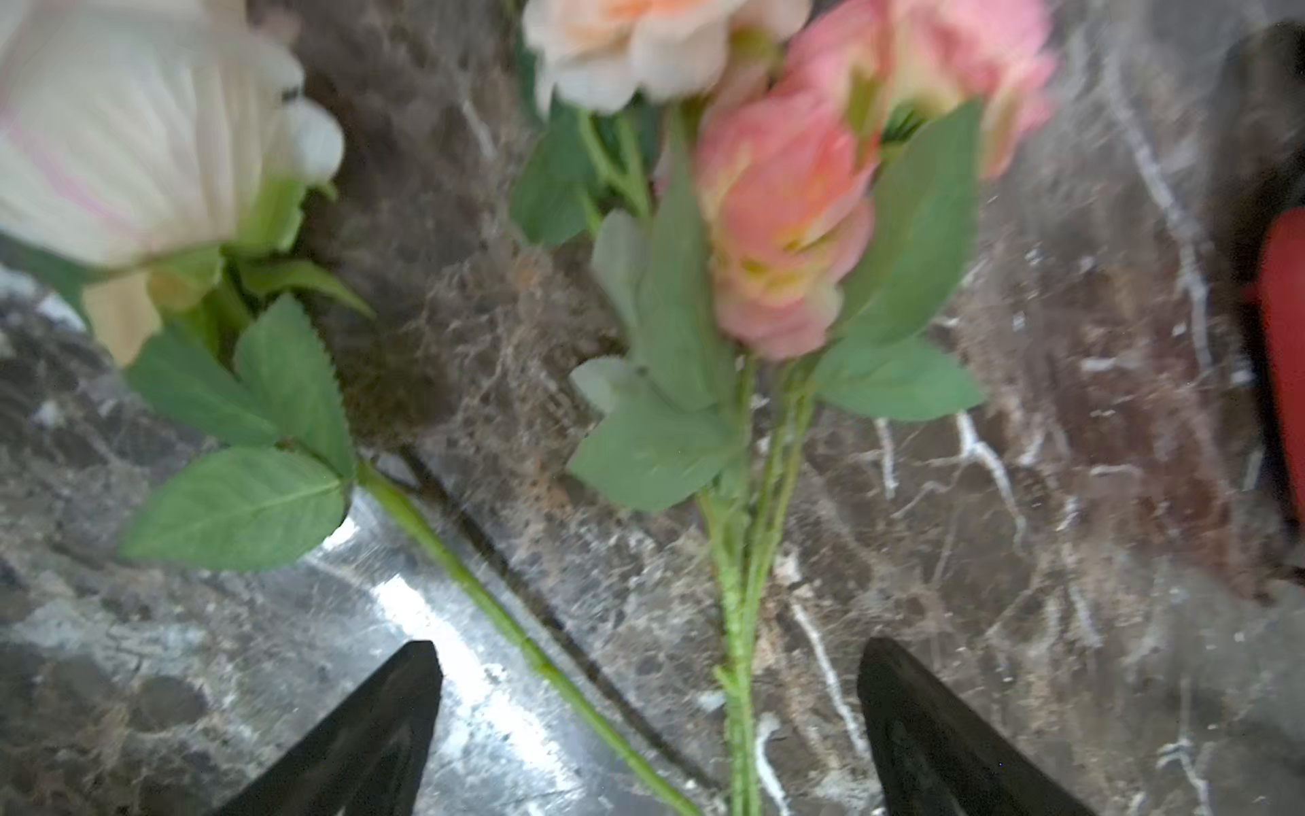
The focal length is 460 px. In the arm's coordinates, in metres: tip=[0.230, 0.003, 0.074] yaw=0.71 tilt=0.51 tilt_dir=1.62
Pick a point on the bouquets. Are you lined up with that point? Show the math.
Bouquets: at (783, 232)
Where the gripper would land: (583, 549)
Gap right in the picture: about 0.041 m
Gap up in the picture: about 0.089 m
Picture right, in the arm's axes = (cos(yaw), sin(yaw)) = (cos(0.71), sin(0.71)) = (0.758, 0.652)
Picture up, in the arm's axes = (-sin(yaw), cos(yaw)) = (-0.652, 0.758)
Move = gap right * picture right + gap up * picture up = 0.041 * (0.758, 0.652) + 0.089 * (-0.652, 0.758) = (-0.027, 0.094) m
Goal = tip + move = (0.230, 0.003) + (-0.027, 0.094) = (0.203, 0.097) m
Length of the move = sqrt((-0.027)^2 + 0.094^2) = 0.098 m
Lined up (within 0.02 m)? 0.098 >= 0.02, so no
